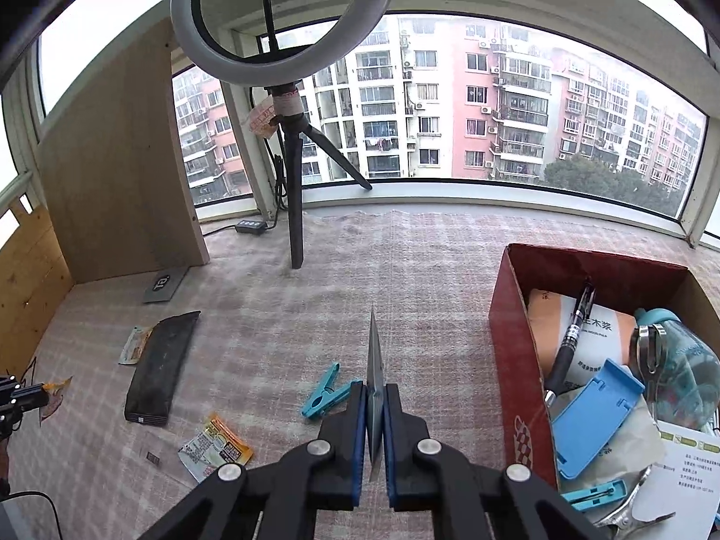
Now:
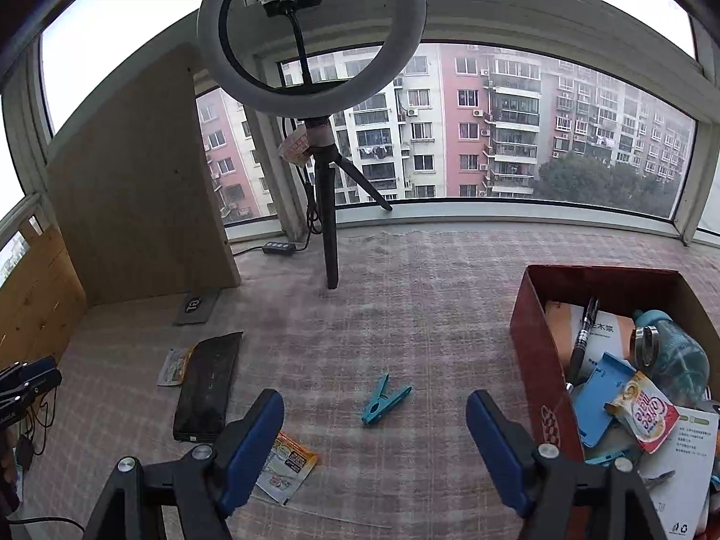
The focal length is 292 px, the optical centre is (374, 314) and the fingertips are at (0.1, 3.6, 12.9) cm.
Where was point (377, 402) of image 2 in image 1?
[320, 395]
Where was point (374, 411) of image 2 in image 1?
[316, 405]
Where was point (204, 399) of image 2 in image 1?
[152, 380]
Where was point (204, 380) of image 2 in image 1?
[155, 361]
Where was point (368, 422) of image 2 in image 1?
[308, 417]
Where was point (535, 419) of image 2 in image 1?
[508, 432]
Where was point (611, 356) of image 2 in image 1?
[612, 363]
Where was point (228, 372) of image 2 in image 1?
[178, 353]
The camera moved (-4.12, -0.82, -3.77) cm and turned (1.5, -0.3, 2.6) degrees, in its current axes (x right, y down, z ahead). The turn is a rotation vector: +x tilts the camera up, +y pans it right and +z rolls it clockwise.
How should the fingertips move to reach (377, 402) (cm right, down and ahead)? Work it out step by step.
Same point in image 1: (320, 395)
Lens distortion: small
Without the rotation = (320, 395) rotated by (-1.5, 0.3, -2.6) degrees = (325, 406)
Shift in x = 325 − 377 = -52 px
Pixels from centre = 325 − 374 = -49 px
Depth = (focal length × move right − pixels from centre × move ahead) / shift = (292 × (-4.12) − (-49) × (-3.77)) / (-52) = (-1203.04 − 184.73) / (-52) = -1387.77 / (-52) = 26.7 cm
Right of the camera ≈ 0.3 cm
Down from the camera ≈ 8.3 cm
From the fingertips = (right, down, depth) − fingertips = (0.3, 8.3, 26.7) − (0.1, 3.6, 12.9) = (0.2, 4.7, 13.8) cm
If I closed now, would that point be between the fingertips? no
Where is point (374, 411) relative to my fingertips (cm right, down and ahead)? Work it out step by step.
Same point in image 1: (316, 405)
Lens distortion: small
Without the rotation = (316, 405) rotated by (-1.5, 0.3, -2.6) degrees = (321, 416)
Shift in x = 321 − 374 = -53 px
Pixels from centre = 321 − 374 = -53 px
Depth = (focal length × move right − pixels from centre × move ahead) / shift = (292 × (-4.12) − (-53) × (-3.77)) / (-53) = (-1203.04 − 199.81) / (-53) = -1402.85 / (-53) = 26.5 cm
Right of the camera ≈ 0.0 cm
Down from the camera ≈ 9.1 cm
From the fingertips = (right, down, depth) − fingertips = (0.0, 9.1, 26.5) − (0.1, 3.6, 12.9) = (-0.1, 5.5, 13.6) cm
If I closed now, would that point be between the fingertips? no
